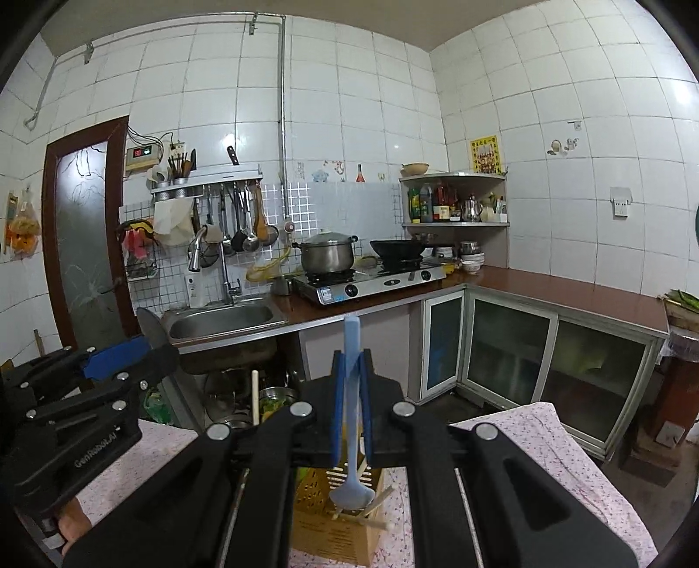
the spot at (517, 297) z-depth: 1059 millimetres
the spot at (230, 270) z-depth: 1266 millimetres
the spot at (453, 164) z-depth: 1876 millimetres
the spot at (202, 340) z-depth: 802 millimetres
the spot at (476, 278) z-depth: 1429 millimetres
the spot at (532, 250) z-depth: 1437 millimetres
